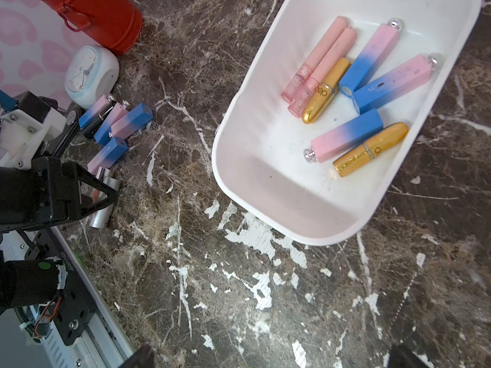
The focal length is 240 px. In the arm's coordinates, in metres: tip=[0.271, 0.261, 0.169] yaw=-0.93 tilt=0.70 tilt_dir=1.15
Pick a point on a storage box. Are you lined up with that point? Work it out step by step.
Storage box: at (318, 207)
Where the gripper would land if it went straight down: (333, 273)
Gap right in the picture ~ -0.014 m
Gap up in the picture ~ 0.063 m
Picture right, in the arm's axes = (cos(yaw), sin(yaw)) = (cos(-0.93), sin(-0.93)) = (0.598, -0.802)
Picture up, in the arm's axes = (-sin(yaw), cos(yaw)) = (0.802, 0.598)
Move = gap right * picture right + gap up * picture up = -0.014 * (0.598, -0.802) + 0.063 * (0.802, 0.598) = (0.042, 0.049) m
Target = tip + move = (0.271, 0.261) + (0.042, 0.049) = (0.313, 0.310) m
Length of the move = sqrt(0.042**2 + 0.049**2) = 0.065 m
Lined up (within 0.02 m)? 0.065 >= 0.02, so no
